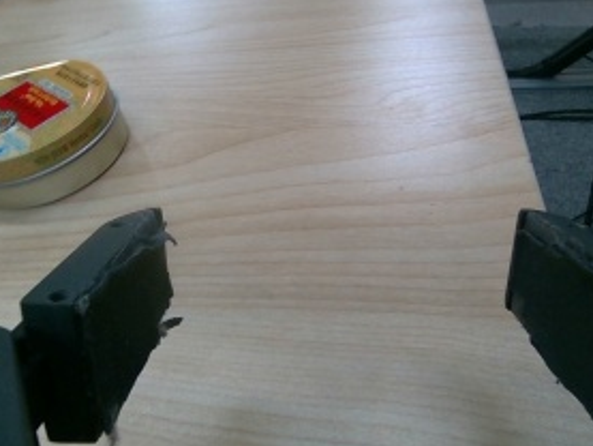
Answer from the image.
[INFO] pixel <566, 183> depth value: 927 mm
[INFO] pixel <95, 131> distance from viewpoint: 180 mm
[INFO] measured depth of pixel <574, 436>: 108 mm
